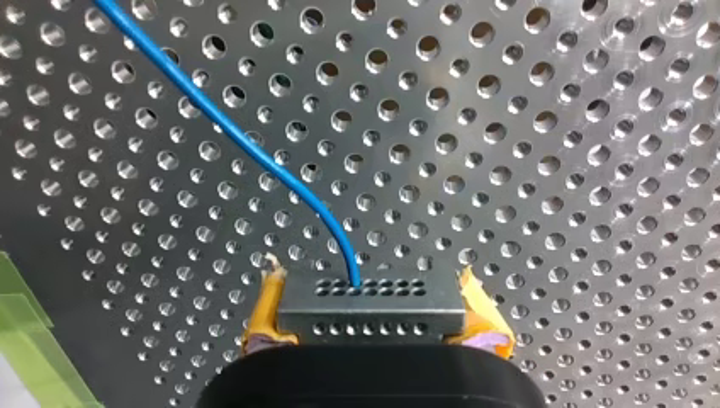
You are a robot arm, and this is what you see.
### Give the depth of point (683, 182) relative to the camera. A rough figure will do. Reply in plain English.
Relative to the camera, point (683, 182) sits at a depth of 0.22 meters.

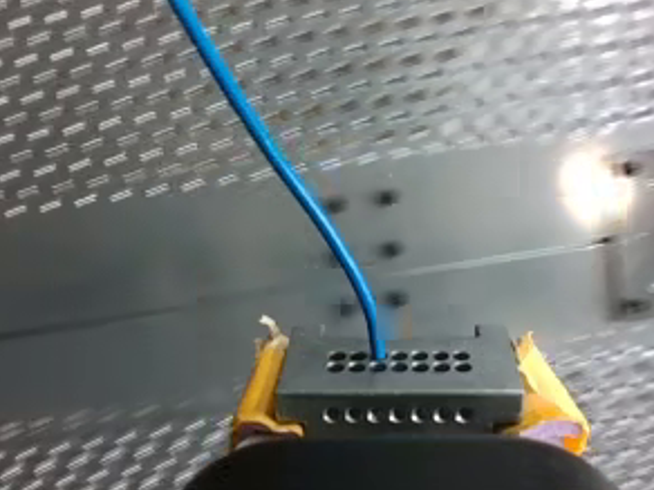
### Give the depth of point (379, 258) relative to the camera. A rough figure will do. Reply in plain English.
Relative to the camera, point (379, 258) sits at a depth of 0.40 meters.

